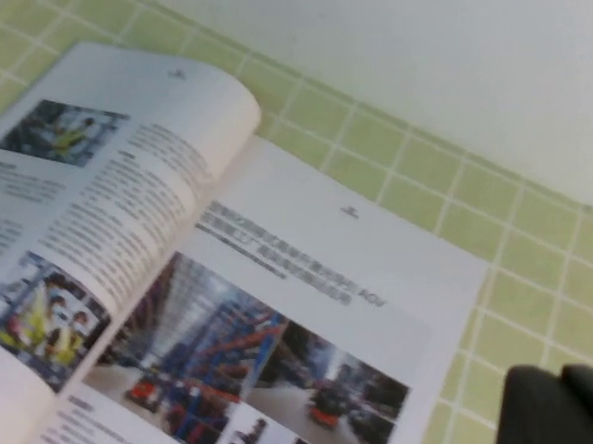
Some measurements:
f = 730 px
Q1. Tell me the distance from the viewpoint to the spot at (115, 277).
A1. 17.3 inches

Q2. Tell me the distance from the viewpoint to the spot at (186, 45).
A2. 23.1 inches

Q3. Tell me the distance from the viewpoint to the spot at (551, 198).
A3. 23.0 inches

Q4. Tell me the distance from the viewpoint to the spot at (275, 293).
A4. 19.1 inches

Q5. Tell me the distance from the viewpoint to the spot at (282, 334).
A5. 18.5 inches

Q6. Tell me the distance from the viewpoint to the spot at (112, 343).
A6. 17.4 inches

